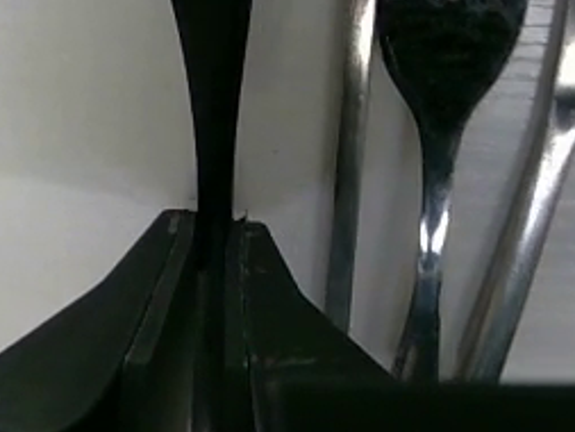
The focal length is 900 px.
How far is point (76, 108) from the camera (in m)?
0.145
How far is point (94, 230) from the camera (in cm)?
16.0
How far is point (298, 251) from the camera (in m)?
0.162
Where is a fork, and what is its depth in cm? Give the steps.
Pixel: (448, 37)
Opposite edges: (380, 35), (504, 64)
Apparent span = √((504 − 380)² + (64 − 35)²) = 127 px
Actual span ≈ 2.0 cm
Distance from the camera = focal length × actual span / apparent span = 900 × 2.0 / 127 = 14.2 cm
